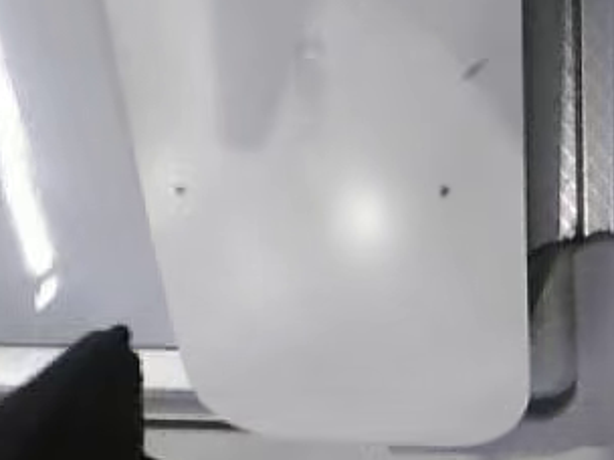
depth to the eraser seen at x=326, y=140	6.0 inches
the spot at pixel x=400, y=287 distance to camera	6.3 inches
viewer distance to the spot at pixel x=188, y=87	6.1 inches
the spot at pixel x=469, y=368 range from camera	6.6 inches
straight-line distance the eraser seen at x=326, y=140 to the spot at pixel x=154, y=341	3.6 inches
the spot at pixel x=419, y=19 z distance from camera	5.5 inches
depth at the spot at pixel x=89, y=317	9.0 inches
